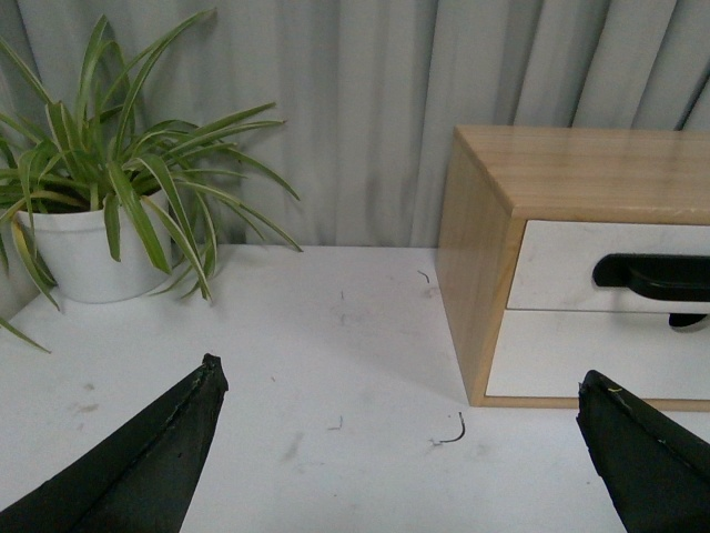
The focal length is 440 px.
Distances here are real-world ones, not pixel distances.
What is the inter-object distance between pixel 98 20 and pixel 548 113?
0.575 meters

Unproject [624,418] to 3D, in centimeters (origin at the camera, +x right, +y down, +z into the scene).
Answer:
(5.1, 2.8, 8.4)

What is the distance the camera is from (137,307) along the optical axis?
1.823 ft

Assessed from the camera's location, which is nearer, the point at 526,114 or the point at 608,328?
the point at 608,328

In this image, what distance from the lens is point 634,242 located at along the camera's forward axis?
1.101ft

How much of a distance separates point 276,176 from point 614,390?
0.596m

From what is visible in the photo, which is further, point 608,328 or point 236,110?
point 236,110

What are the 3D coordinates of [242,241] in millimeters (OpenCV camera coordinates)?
(-181, -50, 710)

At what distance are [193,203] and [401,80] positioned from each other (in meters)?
0.323

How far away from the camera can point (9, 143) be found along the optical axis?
51.4cm

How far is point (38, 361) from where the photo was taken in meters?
0.469

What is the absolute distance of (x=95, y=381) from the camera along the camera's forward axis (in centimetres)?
44.6

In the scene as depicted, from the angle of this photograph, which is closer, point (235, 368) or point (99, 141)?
point (235, 368)

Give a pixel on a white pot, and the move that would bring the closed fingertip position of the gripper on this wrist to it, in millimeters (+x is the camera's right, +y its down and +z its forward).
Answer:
(90, 250), offset (-313, -47, 402)

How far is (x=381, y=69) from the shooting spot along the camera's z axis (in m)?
0.555

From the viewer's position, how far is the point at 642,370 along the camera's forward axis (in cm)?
39.9

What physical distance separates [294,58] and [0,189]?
1.190ft

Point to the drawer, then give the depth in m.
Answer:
(566, 261), 0.340 m

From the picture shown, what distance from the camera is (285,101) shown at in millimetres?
586
